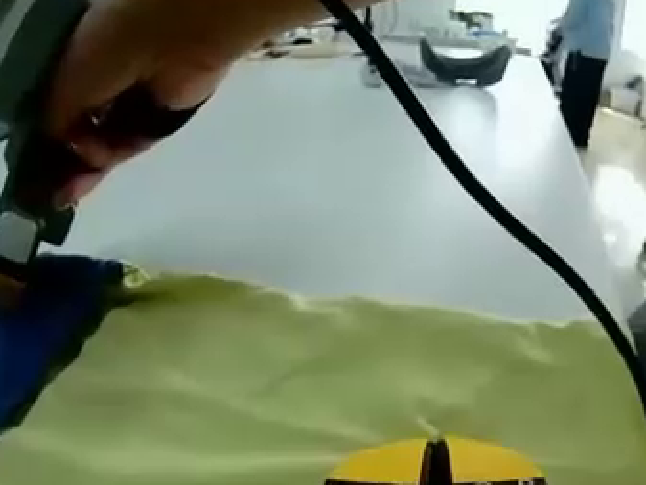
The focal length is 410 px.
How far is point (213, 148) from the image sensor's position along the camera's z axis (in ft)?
1.314

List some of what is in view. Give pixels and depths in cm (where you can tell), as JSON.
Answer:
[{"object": "person", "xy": [579, 33], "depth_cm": 219.0}, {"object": "black cable", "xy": [449, 167]}, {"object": "yellow hem", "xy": [296, 416], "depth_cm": 13.3}, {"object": "blue sleeve", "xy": [8, 305]}]

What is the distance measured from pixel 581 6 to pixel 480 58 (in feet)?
8.114

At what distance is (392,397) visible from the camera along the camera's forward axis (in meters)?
0.136

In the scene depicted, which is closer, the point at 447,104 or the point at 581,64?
the point at 447,104

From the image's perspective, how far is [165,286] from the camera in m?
0.195

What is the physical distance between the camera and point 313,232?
0.237m

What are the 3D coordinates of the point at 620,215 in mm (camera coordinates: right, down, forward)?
(1648, -174, 1841)

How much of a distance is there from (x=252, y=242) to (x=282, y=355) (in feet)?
0.295

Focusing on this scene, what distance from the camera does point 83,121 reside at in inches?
5.65

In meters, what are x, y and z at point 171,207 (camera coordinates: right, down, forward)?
(-0.112, -0.025, 0.283)

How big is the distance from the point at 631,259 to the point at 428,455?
6.489 feet

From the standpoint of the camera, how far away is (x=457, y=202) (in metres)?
0.259

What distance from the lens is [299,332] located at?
6.55 inches

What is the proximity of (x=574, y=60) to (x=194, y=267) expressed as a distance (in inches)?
120.74

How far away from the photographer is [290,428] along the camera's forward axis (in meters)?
0.129

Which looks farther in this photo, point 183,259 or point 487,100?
point 487,100

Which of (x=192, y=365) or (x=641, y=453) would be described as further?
(x=192, y=365)
